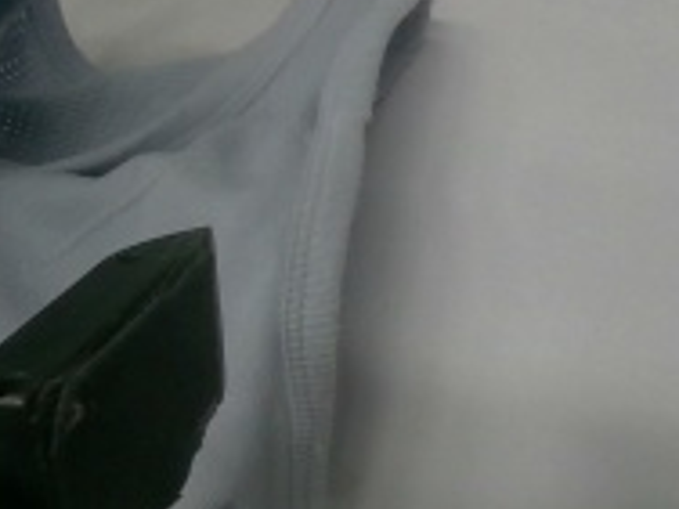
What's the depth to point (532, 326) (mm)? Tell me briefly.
The z-distance from the camera to point (532, 326) is 201 millimeters.
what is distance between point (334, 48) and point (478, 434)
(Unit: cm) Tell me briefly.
The distance from point (334, 48) to point (478, 434) is 13.9 centimeters.
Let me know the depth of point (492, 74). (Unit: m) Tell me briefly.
From where the picture was taken, point (492, 74) is about 0.265 meters away.
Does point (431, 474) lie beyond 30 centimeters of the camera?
No
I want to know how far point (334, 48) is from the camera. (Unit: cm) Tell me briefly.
Point (334, 48) appears at a camera distance of 26.2 centimeters.
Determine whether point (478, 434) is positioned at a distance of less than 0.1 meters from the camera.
No
